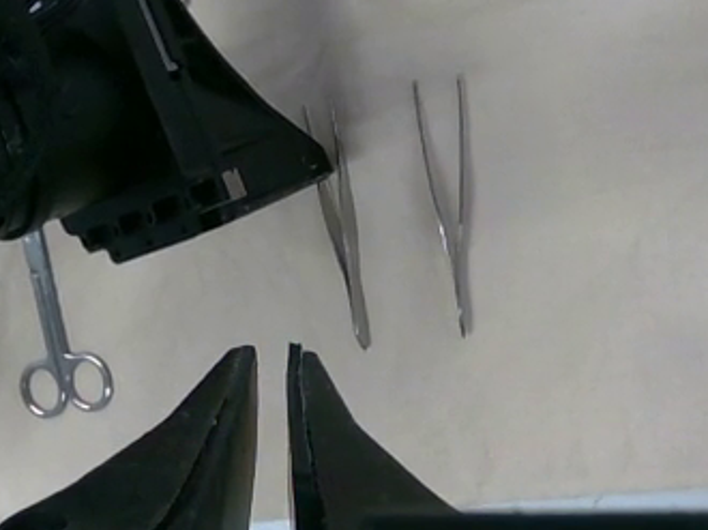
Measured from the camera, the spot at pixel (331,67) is 35 centimetres away.
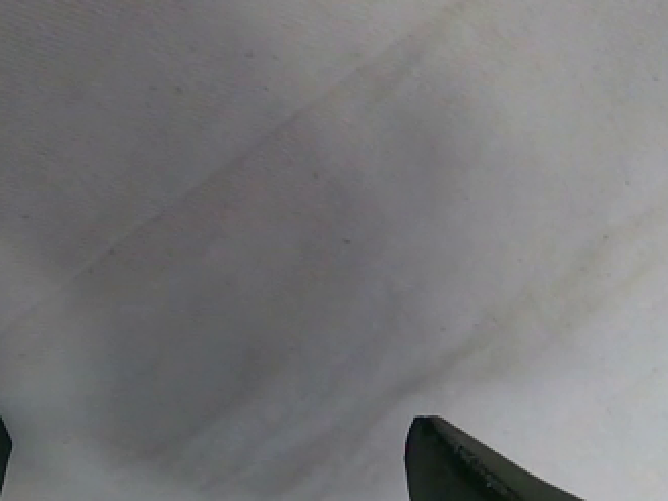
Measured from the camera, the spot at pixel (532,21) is 14 centimetres away.
